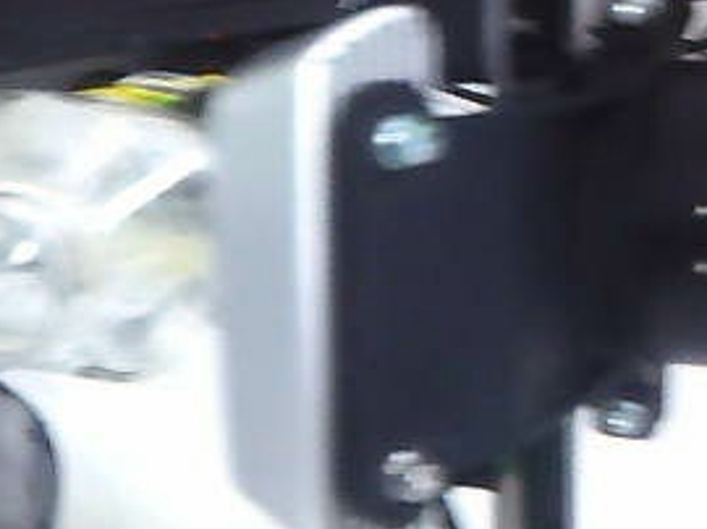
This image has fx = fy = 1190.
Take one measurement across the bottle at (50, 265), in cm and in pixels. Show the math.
Real size ≈ 5.3 cm
Endpoints: (46, 370), (58, 95)
Size in the image = √((58 − 46)² + (370 − 95)²) = 275 px
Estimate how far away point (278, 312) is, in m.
0.158
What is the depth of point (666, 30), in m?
0.209
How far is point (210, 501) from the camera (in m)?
0.362
